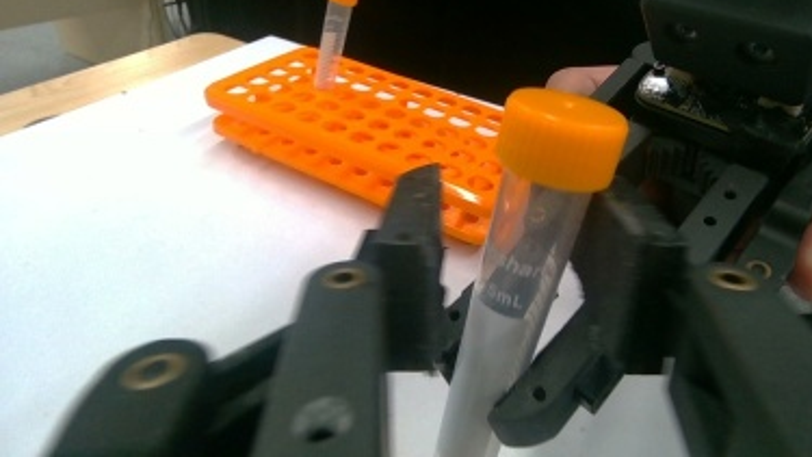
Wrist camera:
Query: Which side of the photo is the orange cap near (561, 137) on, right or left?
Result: Right.
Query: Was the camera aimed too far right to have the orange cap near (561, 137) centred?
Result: No.
